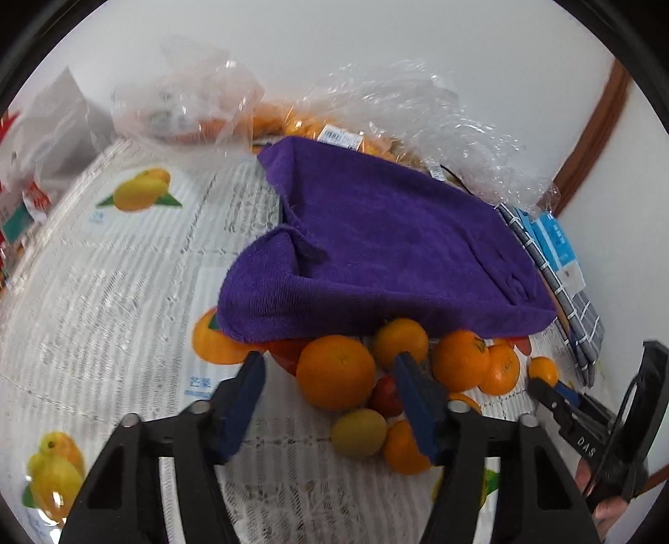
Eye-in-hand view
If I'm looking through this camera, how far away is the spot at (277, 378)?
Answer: The spot at (277, 378) sits about 13.2 cm away.
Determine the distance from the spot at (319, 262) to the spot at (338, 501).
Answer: Around 15.5 cm, point to point.
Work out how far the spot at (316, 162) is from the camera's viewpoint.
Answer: Roughly 25.0 cm.
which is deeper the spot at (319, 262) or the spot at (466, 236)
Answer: The farther one is the spot at (466, 236).
